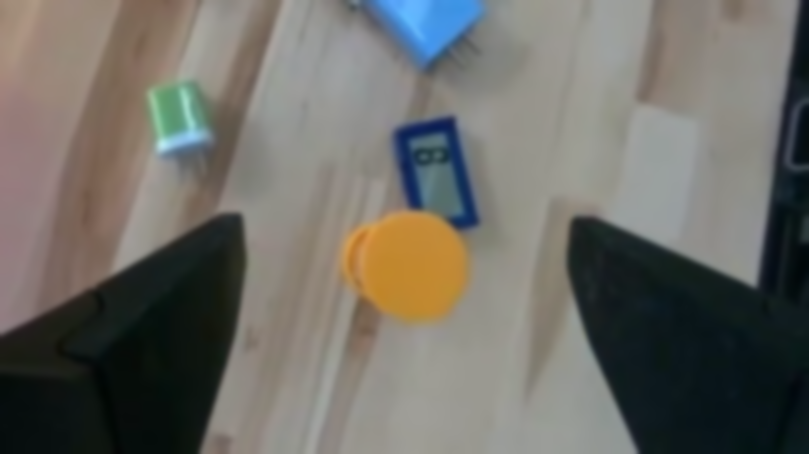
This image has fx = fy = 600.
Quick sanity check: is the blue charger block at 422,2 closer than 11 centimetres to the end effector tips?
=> No.
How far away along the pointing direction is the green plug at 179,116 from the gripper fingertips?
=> Approximately 19.7 centimetres.
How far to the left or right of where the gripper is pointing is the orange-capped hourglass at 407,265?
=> 1.1 centimetres to the right.
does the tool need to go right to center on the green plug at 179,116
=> No.
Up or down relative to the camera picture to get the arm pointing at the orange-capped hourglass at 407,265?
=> Down.
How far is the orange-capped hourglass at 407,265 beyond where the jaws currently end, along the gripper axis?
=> Approximately 11.0 centimetres.
